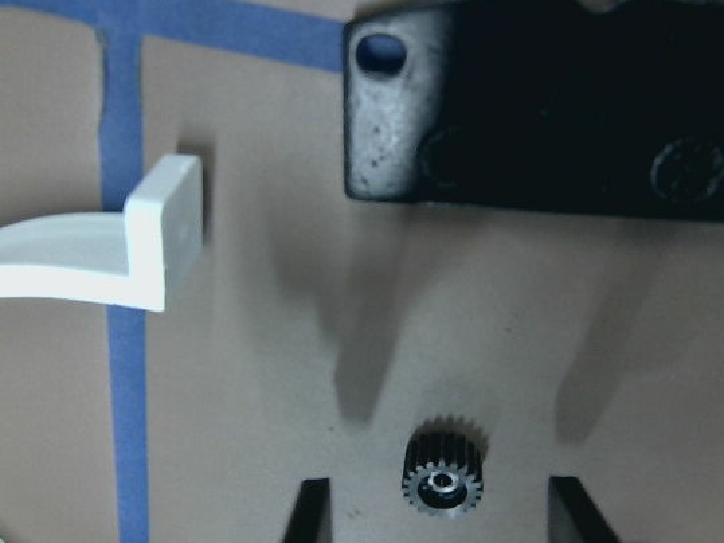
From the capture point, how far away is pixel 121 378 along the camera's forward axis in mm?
173

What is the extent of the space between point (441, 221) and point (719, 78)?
0.060 m

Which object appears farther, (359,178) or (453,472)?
(453,472)

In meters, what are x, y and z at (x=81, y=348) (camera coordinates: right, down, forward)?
(-0.075, 0.021, 0.170)

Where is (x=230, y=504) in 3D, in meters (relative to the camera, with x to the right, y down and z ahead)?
(-0.040, 0.072, 0.191)

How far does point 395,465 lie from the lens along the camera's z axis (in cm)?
17.6

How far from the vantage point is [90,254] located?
134mm

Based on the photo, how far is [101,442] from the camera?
7.31 inches

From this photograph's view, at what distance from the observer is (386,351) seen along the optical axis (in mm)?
159

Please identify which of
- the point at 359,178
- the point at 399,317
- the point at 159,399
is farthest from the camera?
the point at 159,399

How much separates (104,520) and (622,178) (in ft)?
0.605

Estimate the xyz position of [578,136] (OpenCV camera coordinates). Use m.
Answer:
(0.041, -0.026, 0.118)

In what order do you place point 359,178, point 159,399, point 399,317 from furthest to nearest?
point 159,399 > point 399,317 > point 359,178

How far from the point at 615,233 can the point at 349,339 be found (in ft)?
0.225

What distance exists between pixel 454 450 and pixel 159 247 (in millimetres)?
92

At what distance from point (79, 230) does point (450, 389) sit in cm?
9.7

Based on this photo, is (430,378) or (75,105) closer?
(75,105)

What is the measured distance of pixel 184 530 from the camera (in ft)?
0.653

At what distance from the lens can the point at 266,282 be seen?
0.505 ft

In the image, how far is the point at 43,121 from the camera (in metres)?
0.142

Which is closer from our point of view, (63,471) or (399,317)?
(399,317)

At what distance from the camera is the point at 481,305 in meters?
0.149

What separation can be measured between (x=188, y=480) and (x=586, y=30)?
6.32 inches
